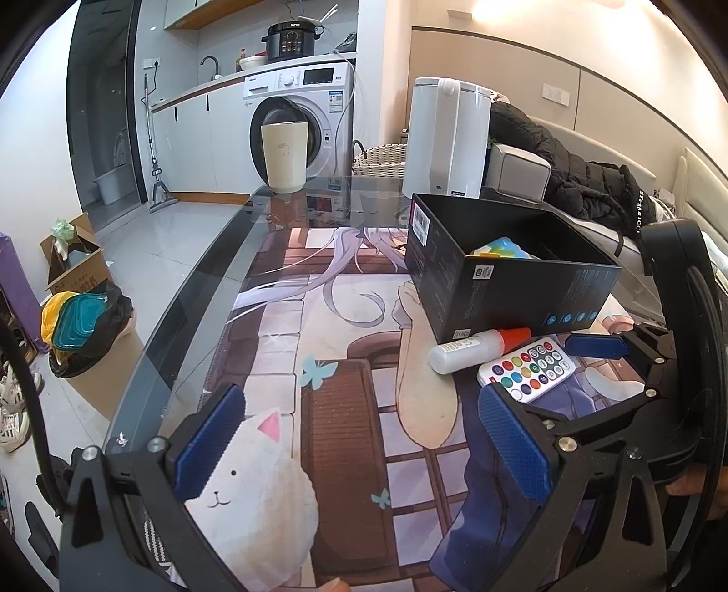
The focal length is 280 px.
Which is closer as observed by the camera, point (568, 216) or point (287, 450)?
point (287, 450)

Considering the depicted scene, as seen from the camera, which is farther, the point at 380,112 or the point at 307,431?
the point at 380,112

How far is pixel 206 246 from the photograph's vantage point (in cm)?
125.3

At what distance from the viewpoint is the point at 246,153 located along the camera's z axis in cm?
137.1

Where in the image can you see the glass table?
(181,318)

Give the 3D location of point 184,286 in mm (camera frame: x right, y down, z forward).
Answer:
(-179, -16, 240)

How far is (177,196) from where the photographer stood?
1785 mm

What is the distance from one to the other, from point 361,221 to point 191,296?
0.766 feet

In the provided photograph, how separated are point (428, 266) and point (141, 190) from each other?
99.25 inches

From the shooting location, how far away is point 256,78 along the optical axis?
100.3cm

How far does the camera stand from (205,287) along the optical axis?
24.1 cm

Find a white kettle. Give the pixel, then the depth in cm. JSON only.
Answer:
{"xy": [448, 143], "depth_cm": 32.4}

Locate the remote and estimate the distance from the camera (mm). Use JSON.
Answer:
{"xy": [528, 368], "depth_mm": 168}

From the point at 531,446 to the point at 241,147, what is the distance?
1781 millimetres

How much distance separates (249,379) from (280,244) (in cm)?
18.3

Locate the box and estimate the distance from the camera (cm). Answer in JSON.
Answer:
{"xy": [510, 283], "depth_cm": 16.1}

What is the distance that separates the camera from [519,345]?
191 millimetres

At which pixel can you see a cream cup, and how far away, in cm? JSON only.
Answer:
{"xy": [285, 156], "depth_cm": 41.8}

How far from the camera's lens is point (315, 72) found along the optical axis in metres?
0.931

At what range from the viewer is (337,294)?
23.5 cm

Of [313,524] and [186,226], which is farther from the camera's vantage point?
[186,226]

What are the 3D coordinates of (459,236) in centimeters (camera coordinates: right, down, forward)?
(9.7, -6.7, 26.4)

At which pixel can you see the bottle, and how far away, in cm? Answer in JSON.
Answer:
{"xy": [478, 349], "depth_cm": 16.8}
